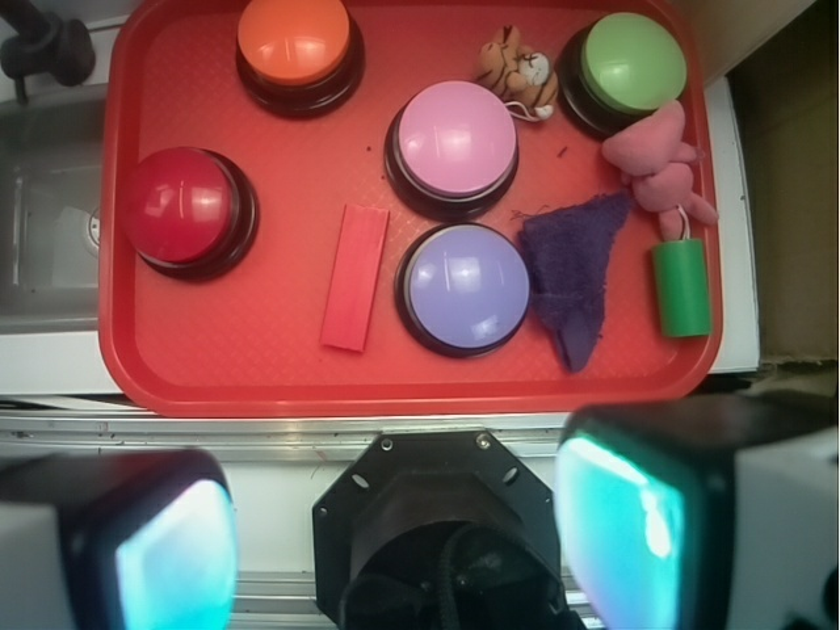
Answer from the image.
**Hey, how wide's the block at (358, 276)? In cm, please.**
2.7 centimetres.

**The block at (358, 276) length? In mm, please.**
89 millimetres.

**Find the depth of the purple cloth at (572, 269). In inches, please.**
10.6 inches.

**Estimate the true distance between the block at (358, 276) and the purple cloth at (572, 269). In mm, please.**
134 millimetres.

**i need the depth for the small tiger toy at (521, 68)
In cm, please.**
26.3 centimetres.

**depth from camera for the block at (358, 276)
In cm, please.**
27.2 centimetres.

